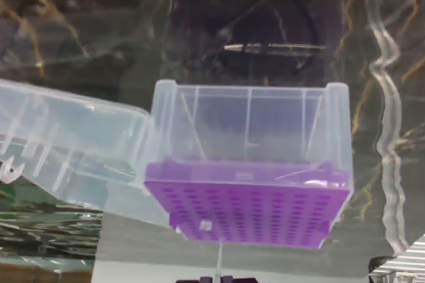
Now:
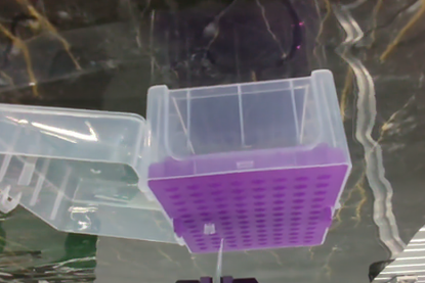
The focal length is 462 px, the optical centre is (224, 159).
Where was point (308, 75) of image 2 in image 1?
[323, 86]
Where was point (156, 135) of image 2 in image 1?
[159, 130]
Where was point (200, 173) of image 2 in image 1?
[198, 178]
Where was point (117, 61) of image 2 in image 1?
[126, 53]
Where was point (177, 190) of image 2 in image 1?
[174, 191]
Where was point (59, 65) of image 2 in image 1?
[67, 51]
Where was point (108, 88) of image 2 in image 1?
[115, 76]
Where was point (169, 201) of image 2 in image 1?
[166, 199]
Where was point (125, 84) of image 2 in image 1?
[133, 74]
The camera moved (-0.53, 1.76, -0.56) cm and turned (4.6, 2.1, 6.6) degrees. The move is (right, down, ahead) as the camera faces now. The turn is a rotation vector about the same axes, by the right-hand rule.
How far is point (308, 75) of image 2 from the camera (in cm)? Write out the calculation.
In image 1: (323, 86)
Lens distortion: small
Corrected for the turn = (323, 86) rotated by (-4.6, -2.1, -6.6) degrees = (298, 114)
Disparity in y = 114 - 75 = 39 px
Pixels from centre = 114 - 159 = -45 px
Depth = (focal length * move down - pixels from centre * move ahead) / disparity = (462 * 1.76 - (-45) * (-0.56)) / 39 = (813.12 - 25.2) / 39 = 787.92 / 39 = 20.2 cm
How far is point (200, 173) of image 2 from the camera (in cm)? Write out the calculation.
In image 1: (198, 178)
Lens distortion: small
Corrected for the turn = (198, 178) rotated by (-4.6, -2.1, -6.6) degrees = (185, 219)
Disparity in y = 219 - 173 = 46 px
Pixels from centre = 219 - 159 = 60 px
Depth = (focal length * move down - pixels from centre * move ahead) / disparity = (462 * 1.76 - 60 * (-0.56)) / 46 = (813.12 - (-33.6)) / 46 = 846.72 / 46 = 18.4 cm
